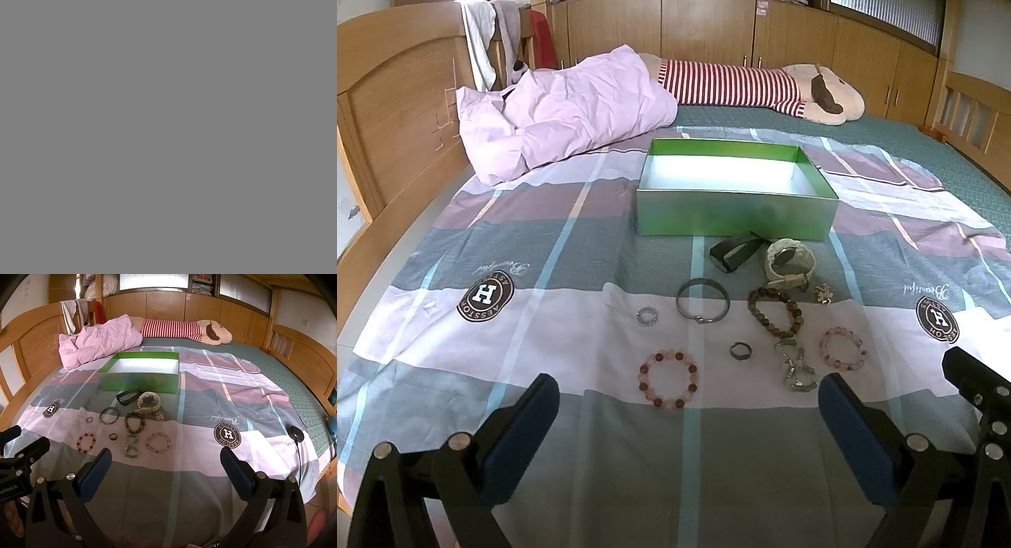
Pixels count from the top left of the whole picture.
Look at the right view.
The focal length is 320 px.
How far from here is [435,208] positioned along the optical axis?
0.50 m

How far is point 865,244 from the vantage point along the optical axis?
42.9 centimetres

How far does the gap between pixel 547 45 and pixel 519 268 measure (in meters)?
1.08

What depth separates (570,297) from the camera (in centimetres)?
35.1

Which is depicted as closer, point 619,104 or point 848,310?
point 848,310

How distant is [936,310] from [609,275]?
0.45m

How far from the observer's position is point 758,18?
95.4 centimetres

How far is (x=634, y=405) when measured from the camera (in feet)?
0.85

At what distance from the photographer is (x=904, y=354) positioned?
0.28 meters

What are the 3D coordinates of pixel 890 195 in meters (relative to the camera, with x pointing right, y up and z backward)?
(0.463, 0.174, -0.553)

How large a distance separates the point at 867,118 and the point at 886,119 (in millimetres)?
249

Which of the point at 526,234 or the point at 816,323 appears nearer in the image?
the point at 816,323

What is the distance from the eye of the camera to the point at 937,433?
0.20 m

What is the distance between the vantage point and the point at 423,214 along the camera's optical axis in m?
0.47

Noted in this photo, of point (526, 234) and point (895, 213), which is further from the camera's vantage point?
point (895, 213)

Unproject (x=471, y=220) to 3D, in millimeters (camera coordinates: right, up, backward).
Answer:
(-363, 99, -481)

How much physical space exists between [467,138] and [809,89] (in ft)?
3.53
